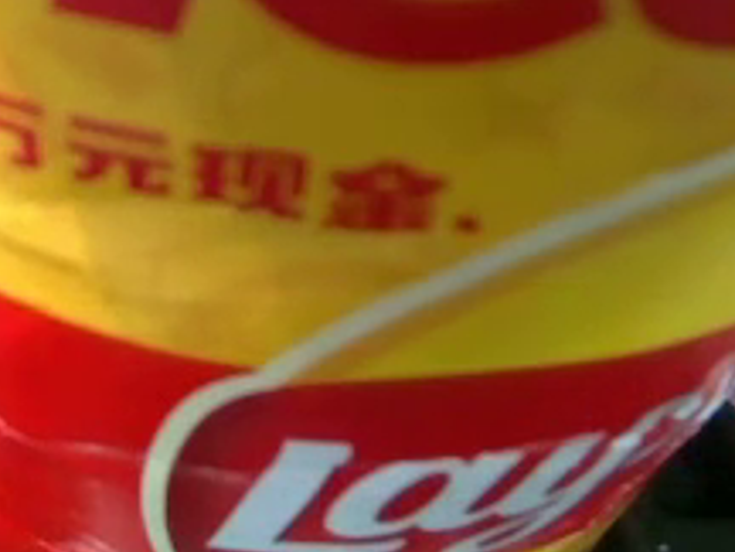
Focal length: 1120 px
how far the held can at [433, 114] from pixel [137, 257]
Approximately 0.015 meters.
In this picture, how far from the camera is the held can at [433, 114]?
Depth: 0.044 meters.
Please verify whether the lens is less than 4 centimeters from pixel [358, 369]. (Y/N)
N
